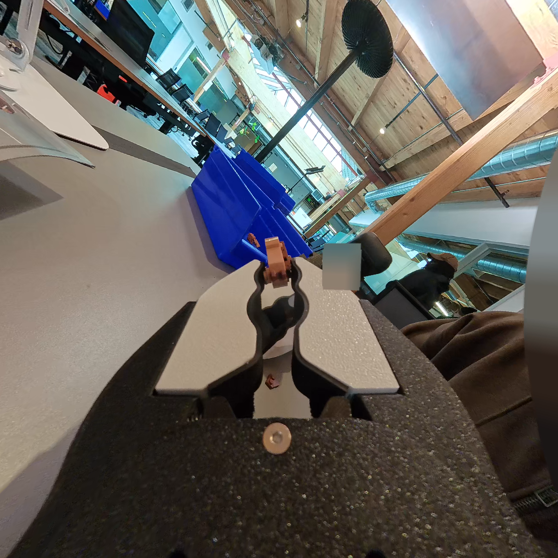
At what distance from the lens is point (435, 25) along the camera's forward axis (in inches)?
65.02

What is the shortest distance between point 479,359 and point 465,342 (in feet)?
0.09

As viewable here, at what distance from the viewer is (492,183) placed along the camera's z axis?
115.79 inches

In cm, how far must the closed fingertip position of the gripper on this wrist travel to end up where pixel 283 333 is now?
13.2

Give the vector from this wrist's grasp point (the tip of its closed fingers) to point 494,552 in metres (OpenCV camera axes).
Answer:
(0.034, 0.052, -0.108)

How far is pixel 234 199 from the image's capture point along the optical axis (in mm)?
375

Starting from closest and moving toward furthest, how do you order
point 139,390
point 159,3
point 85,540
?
point 85,540
point 139,390
point 159,3

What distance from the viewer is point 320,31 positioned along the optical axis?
374.6 cm

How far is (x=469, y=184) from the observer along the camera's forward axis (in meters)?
3.54

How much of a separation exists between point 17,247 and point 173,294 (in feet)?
0.34

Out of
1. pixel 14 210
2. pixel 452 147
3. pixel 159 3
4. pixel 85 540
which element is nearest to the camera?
pixel 85 540

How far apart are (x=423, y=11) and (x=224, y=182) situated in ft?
7.77

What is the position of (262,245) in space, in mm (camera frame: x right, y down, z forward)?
(-42, -85, 600)

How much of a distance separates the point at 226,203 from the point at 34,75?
27.9 cm

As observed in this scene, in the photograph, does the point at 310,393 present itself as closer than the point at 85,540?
No

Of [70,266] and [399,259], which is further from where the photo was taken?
[399,259]

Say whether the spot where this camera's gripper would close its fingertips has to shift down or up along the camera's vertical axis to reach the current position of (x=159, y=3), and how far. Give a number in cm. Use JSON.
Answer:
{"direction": "up", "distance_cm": 556.8}

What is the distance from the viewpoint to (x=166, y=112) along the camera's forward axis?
7.435ft

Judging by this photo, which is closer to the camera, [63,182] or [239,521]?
[239,521]

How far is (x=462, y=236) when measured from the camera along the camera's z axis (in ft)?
10.57

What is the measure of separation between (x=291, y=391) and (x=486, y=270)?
4140 mm

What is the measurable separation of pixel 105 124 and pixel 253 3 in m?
6.80

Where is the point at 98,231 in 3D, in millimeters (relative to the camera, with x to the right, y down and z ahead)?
(-156, -41, 202)

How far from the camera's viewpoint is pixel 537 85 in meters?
1.54

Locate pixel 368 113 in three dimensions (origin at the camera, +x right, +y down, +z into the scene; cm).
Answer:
(179.3, -330.5, 466.6)

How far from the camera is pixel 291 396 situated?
0.845 feet

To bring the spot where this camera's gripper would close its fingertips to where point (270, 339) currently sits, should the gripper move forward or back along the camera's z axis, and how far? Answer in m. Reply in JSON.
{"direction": "forward", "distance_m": 0.107}
